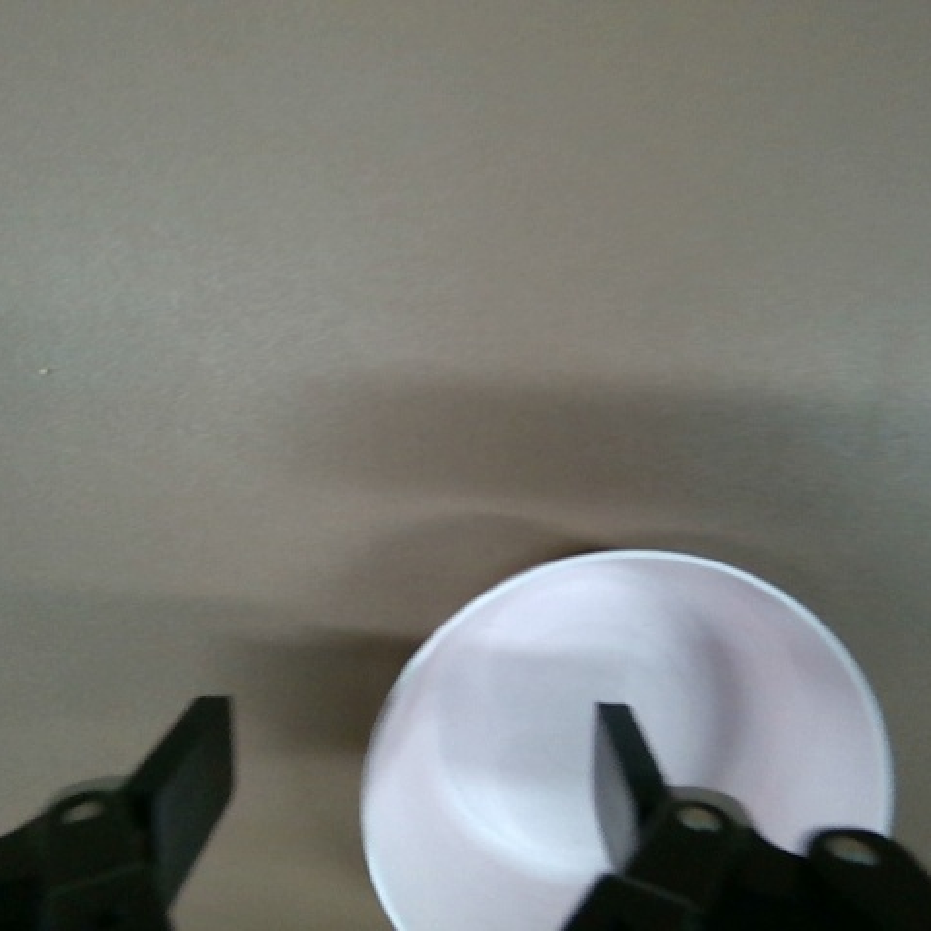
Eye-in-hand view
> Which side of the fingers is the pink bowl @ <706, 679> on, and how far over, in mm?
79 mm to the right
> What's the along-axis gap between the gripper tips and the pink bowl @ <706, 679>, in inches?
1.8 in
